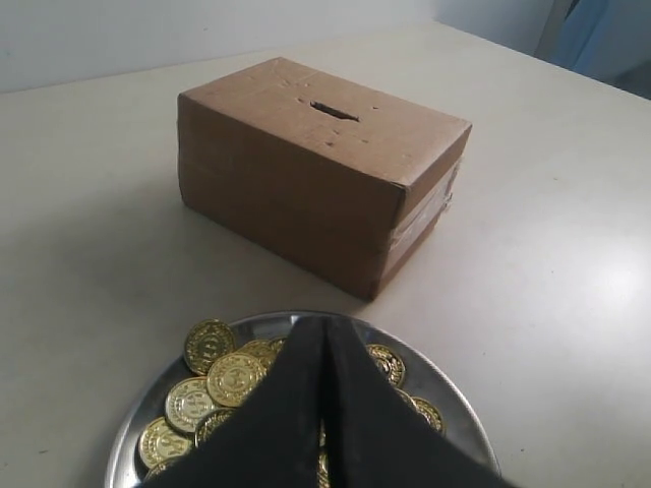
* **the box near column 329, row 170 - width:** 22.7 cm
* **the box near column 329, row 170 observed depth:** 33.6 cm
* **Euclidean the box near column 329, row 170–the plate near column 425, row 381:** 14.9 cm
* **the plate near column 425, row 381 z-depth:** 31.6 cm
